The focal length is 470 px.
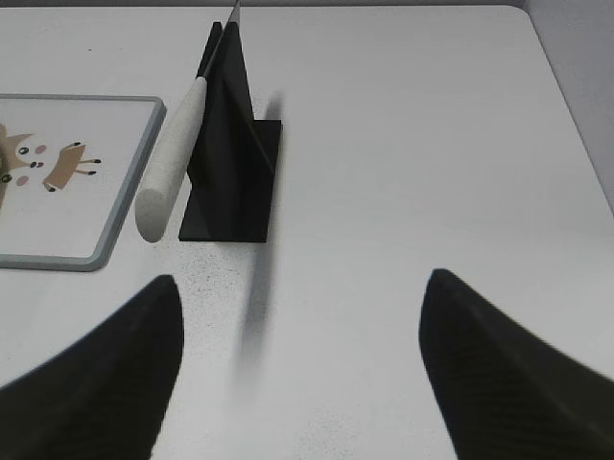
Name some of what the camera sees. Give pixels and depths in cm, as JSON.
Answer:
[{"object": "white handle", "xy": [174, 158], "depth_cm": 27.5}, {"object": "black knife stand", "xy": [231, 163], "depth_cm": 39.9}]

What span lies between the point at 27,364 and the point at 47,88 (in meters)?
0.336

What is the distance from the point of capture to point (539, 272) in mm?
383

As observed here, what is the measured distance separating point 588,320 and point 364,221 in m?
0.188

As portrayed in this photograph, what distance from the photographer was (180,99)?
20.88 inches

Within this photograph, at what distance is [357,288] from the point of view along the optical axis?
0.380 metres

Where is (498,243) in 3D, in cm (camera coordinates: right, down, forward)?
(16.0, 2.7, 40.1)

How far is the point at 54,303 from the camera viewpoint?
383mm

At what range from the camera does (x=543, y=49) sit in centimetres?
56.6

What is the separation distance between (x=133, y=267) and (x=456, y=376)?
350mm

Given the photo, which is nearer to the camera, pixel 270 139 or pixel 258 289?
pixel 258 289

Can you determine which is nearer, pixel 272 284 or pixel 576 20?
pixel 272 284

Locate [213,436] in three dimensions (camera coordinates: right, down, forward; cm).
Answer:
(-6.4, 15.1, 31.8)

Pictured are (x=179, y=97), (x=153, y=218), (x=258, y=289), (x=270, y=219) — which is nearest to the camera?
(x=153, y=218)

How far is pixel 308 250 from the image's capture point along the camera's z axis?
0.403 meters

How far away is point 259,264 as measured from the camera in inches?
15.64

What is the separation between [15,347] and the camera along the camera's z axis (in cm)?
36.1

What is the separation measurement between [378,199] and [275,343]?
0.533 ft
